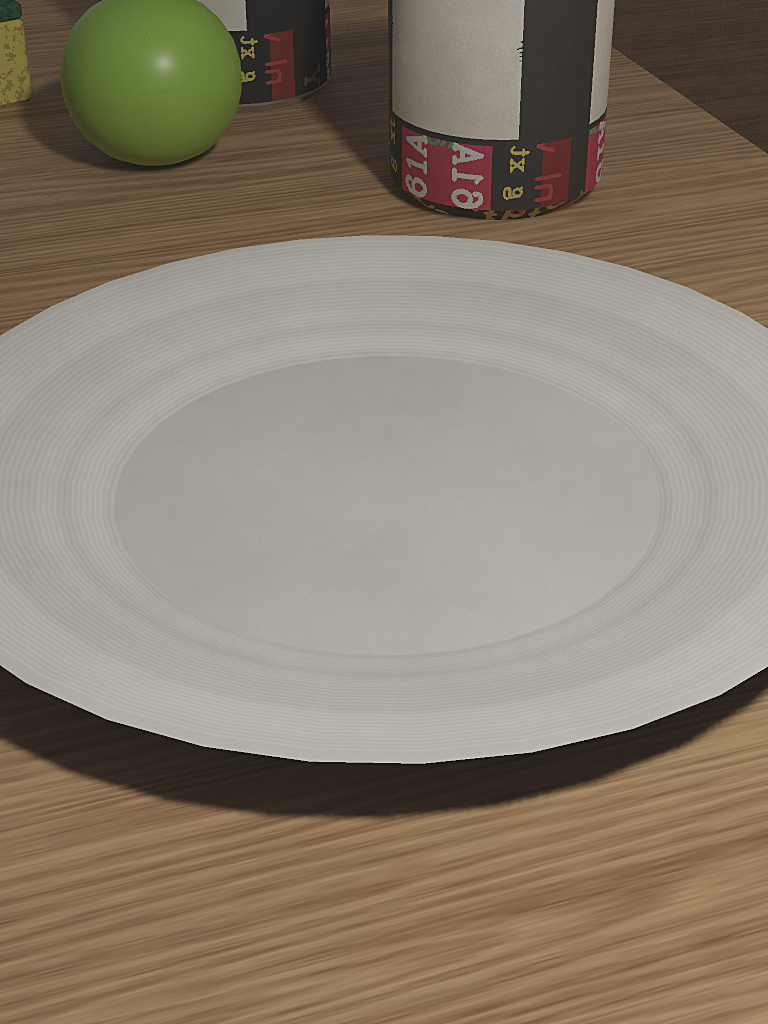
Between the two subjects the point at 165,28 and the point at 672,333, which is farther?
the point at 165,28

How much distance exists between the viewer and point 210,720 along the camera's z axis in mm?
305

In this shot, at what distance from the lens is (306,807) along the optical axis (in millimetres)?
310

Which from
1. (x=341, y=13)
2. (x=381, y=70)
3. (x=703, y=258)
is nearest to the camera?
(x=703, y=258)

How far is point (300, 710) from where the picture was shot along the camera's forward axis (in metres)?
0.31

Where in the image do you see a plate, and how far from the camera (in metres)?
[384, 499], 0.392 metres

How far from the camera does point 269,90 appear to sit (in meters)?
0.62

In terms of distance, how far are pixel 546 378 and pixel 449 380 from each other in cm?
2.7

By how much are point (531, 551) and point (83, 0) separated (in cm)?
49.1

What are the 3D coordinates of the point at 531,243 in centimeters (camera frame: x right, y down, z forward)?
(4.8, -8.8, 52.6)

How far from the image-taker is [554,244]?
1.722ft

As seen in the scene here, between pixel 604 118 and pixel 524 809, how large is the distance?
0.31 metres

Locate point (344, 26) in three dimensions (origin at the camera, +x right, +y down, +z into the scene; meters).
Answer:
(-0.018, -0.218, 0.721)

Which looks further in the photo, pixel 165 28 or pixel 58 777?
pixel 165 28

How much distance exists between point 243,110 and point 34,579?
32.5 cm

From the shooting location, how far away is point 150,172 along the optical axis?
0.58 meters

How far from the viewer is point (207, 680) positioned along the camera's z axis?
1.057 feet

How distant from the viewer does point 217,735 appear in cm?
29.9
